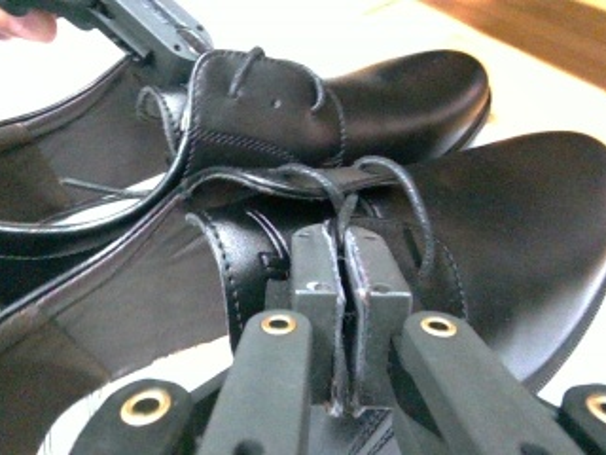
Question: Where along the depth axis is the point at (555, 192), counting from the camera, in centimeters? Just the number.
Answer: 17.1

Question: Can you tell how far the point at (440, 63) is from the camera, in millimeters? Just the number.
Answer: 226

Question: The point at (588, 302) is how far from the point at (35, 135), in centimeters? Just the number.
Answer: 24.5

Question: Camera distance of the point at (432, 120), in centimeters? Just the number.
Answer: 20.5

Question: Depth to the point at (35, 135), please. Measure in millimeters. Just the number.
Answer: 186

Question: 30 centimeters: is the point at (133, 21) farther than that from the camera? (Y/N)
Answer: N

